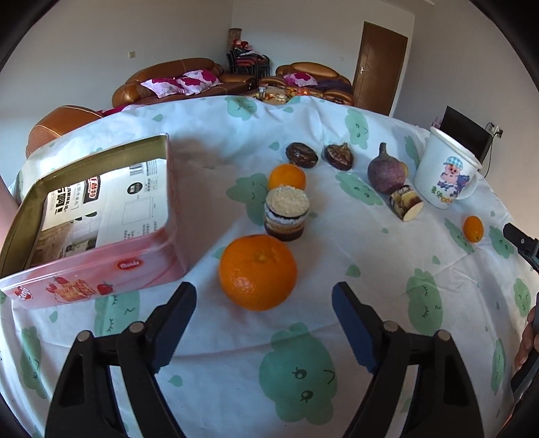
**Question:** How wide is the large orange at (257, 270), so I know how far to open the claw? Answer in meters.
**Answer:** 0.045 meters.

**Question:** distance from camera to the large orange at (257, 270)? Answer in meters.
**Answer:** 0.108 meters.

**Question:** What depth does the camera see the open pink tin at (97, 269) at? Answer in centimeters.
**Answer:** 9.5 centimeters.

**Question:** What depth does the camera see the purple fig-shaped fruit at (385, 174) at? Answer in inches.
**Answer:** 7.8 inches.

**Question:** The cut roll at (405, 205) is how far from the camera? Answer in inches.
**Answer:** 7.1 inches.

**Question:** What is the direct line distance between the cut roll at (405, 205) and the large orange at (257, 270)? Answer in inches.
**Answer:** 7.0 inches.

